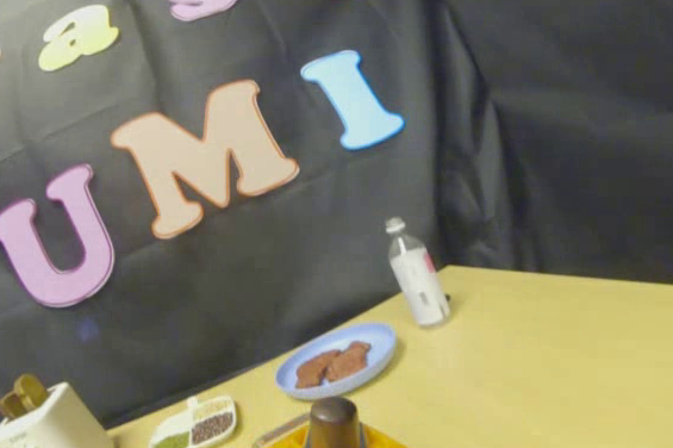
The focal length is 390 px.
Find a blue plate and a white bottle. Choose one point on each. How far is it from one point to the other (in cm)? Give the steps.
Blue plate: at (371, 333), depth ≈ 67.3 cm
White bottle: at (412, 267), depth ≈ 60.2 cm
Gap across the image ≈ 14.2 cm
Depth gap = 67.3 - 60.2 = 7.1 cm
Total distance = √(gap across the image² + depth gap²) = √(14.2² + 7.1²) = 15.9 cm
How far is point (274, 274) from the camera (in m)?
0.918
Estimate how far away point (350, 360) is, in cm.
59.2
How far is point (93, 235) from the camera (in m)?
0.761
